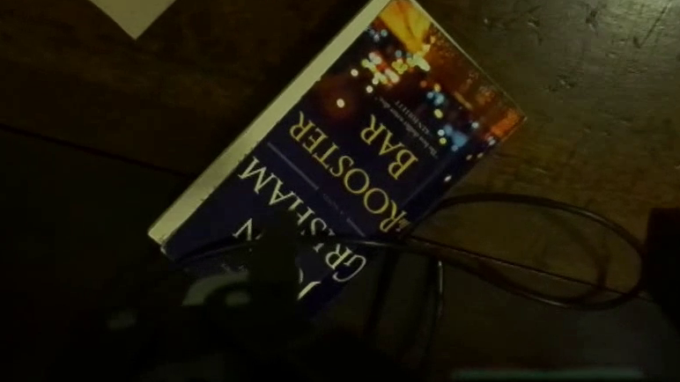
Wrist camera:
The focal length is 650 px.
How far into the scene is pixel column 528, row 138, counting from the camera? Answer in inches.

14.8 in

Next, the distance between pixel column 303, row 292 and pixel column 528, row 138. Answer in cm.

15.8 cm

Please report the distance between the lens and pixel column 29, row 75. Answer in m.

0.356 m

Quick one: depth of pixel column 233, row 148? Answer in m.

0.345 m

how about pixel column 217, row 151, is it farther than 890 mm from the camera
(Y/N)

N

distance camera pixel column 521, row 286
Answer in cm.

41.0 cm

